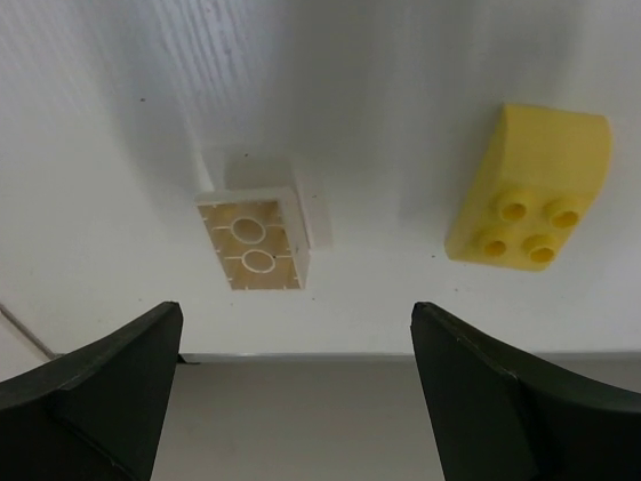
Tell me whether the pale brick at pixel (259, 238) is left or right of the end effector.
left
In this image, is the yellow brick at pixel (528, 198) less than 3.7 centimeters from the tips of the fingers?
no
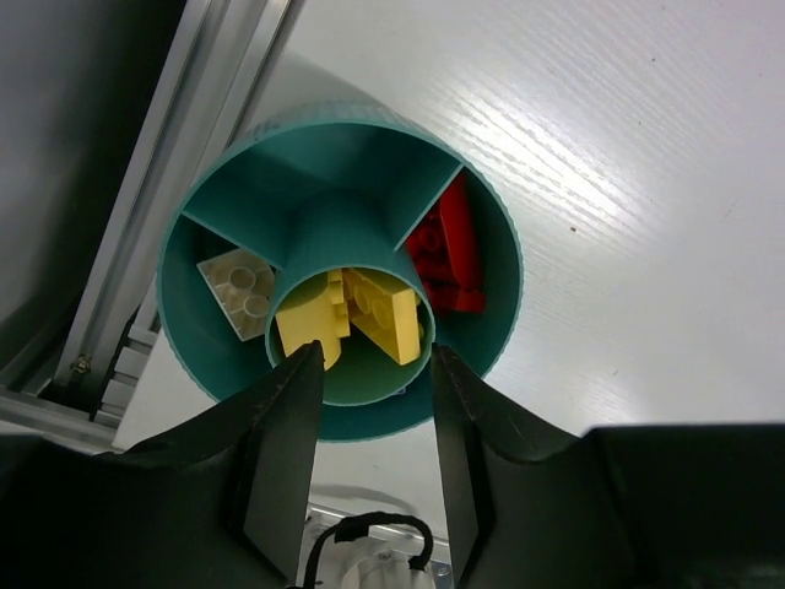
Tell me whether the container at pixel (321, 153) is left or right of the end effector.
left
